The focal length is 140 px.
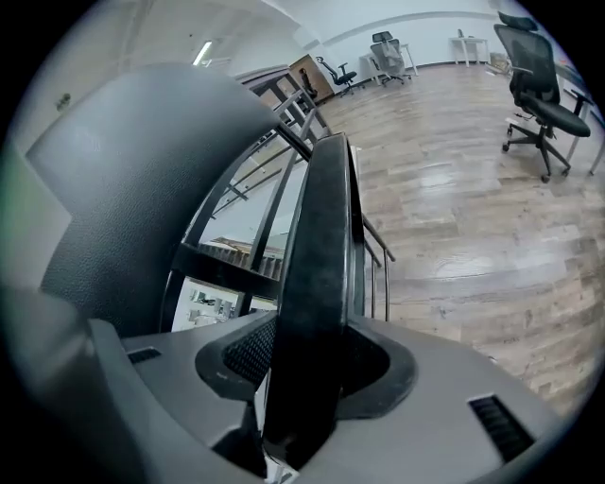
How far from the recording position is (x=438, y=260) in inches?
21.55

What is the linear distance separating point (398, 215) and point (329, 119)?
2.574 m

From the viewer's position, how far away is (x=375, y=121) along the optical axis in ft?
4.432

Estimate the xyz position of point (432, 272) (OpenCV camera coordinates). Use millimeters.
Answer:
(611, 143, 546)

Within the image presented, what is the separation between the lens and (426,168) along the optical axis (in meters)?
0.763

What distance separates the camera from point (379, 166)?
1.019 metres

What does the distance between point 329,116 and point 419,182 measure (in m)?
2.619

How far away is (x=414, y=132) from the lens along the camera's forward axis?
94.5cm

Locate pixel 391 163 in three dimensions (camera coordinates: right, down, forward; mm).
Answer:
(697, -650, 962)

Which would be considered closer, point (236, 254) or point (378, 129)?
point (378, 129)

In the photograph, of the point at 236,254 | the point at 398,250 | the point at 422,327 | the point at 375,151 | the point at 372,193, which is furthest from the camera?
the point at 236,254

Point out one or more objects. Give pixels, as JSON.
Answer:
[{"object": "office chair", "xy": [539, 76]}]

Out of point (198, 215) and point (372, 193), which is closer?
point (198, 215)

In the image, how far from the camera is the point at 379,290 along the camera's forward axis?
66.1cm

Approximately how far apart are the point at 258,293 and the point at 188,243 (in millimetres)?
221

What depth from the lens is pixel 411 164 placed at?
0.853 m

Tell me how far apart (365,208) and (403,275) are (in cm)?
51.5

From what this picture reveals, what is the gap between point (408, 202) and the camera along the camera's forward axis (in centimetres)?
76.2
